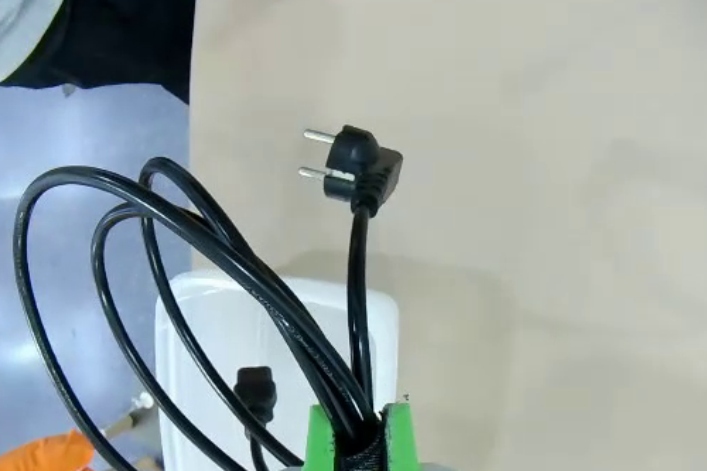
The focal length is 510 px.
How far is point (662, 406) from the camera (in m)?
0.418
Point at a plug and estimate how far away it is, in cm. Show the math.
Pixel: (359, 176)
Endpoints: (328, 195), (366, 130)
Apparent size = √((366 - 328)² + (195 - 130)²) = 75 px
Real size ≈ 3.3 cm
Depth = focal length × real size / apparent size = 510 × 3.3 / 75 = 22.4 cm
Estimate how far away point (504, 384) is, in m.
0.461
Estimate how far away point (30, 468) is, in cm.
133.8
